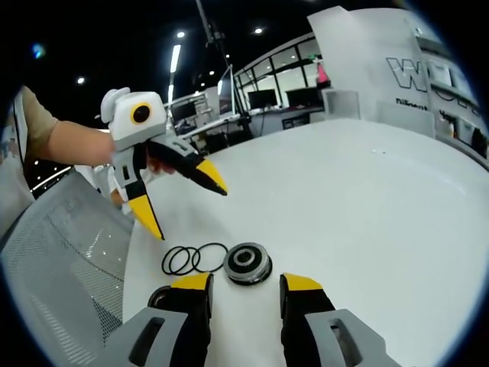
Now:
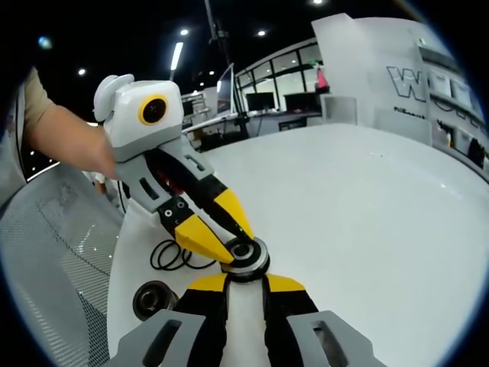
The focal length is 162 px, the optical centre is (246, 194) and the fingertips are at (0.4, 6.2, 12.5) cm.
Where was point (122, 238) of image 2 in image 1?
[133, 245]
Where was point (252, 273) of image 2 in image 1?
[255, 277]
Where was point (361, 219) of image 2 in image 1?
[362, 219]
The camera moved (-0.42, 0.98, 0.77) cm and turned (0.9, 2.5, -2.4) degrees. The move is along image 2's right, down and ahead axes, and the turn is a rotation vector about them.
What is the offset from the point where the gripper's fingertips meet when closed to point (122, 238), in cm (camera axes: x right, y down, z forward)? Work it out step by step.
Same point in image 1: (133, 245)
Lens distortion: too large to triangulate
Depth by eye: about 19.2 cm
Right of the camera: about -19.4 cm
Down from the camera: about 7.0 cm
Offset = (right, down, depth) - fingertips = (-19.4, 7.0, 19.2) - (0.4, 6.2, 12.5) = (-19.8, 0.8, 6.7) cm
If I closed now, would that point be between the fingertips? no
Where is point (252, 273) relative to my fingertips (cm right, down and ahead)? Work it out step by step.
Same point in image 1: (255, 277)
Lens distortion: small
With the camera's turn undone = (255, 277) rotated by (-0.9, -2.5, 2.4) degrees = (244, 280)
Shift in x = 244 - 252 = -8 px, too small to triangulate
Depth by eye: about 11.4 cm
Right of the camera: about 0.4 cm
Down from the camera: about 6.1 cm
Offset = (right, down, depth) - fingertips = (0.4, 6.1, 11.4) - (0.4, 6.2, 12.5) = (0.0, -0.1, -1.1) cm
If I closed now, would that point be between the fingertips? yes
